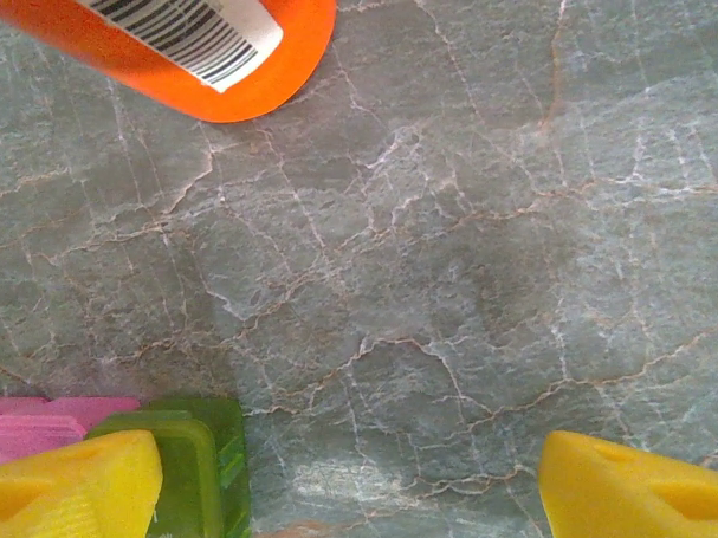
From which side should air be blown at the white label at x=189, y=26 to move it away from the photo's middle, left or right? right
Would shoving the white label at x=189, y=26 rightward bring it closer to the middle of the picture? yes
